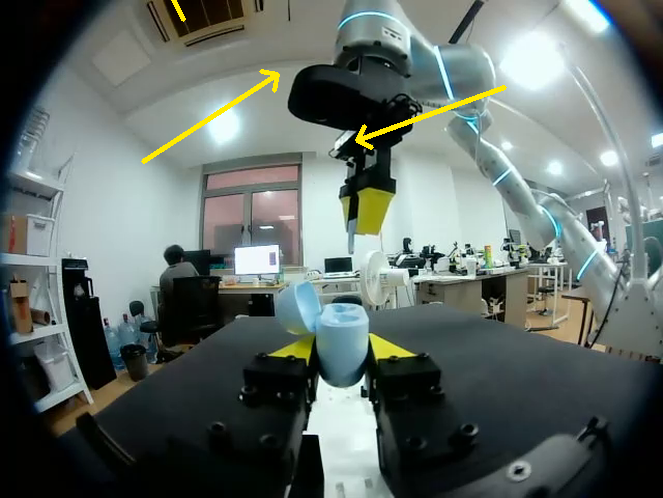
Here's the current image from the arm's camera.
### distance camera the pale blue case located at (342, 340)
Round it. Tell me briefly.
I'd say 0.1 m.

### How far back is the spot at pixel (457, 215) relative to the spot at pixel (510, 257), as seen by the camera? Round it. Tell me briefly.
About 1.3 m.

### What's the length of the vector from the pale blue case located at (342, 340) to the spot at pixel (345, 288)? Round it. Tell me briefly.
Best guess: 2.1 m.

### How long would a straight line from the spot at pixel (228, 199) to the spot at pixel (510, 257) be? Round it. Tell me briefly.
Just about 3.6 m.

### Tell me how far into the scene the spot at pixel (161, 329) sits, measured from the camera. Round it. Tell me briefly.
1.5 m.

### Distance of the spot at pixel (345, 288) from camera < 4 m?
Yes.

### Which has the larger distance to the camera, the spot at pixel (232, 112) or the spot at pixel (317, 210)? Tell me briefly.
The more distant is the spot at pixel (317, 210).

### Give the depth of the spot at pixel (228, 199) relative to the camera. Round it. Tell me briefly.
The spot at pixel (228, 199) sits about 2.9 m away.

